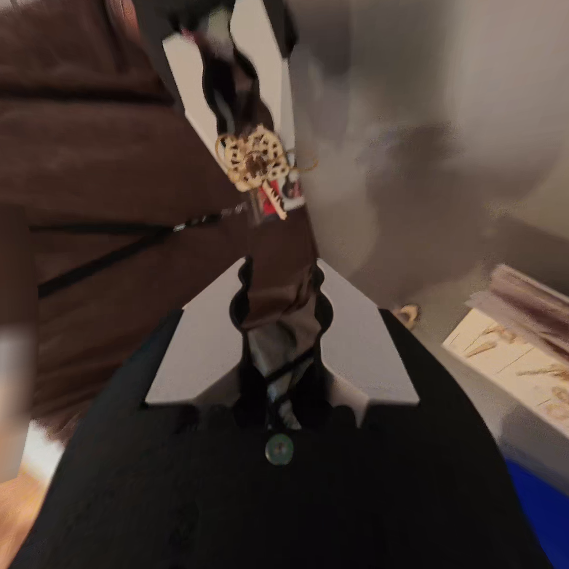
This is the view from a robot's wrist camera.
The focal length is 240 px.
[request] Please determine how far apart the model at (254, 160) and the booklet at (508, 354) are.
[reply] 28.1cm
[request] Say how much deeper the booklet at (508, 354) sits than the model at (254, 160).
[reply] 4.6cm
[request] From this vantage point, how far off is the spot at (115, 19)?
[reply] 29.9cm
[request] Between the spot at (412, 310) and the spot at (132, 373), which is at greater depth?
[reply] the spot at (412, 310)
[request] Can you estimate how far the spot at (412, 310) is from the spot at (366, 91)?
[reply] 23.8cm
[request] Length of the straight line joining the spot at (336, 6) and the spot at (83, 161)?
[reply] 32.6cm
[request] What distance separates the spot at (336, 6) from the camera?
[reply] 22.6cm
[request] Is the spot at (366, 91) or is the spot at (83, 161) the farther one from the camera?
[reply] the spot at (83, 161)
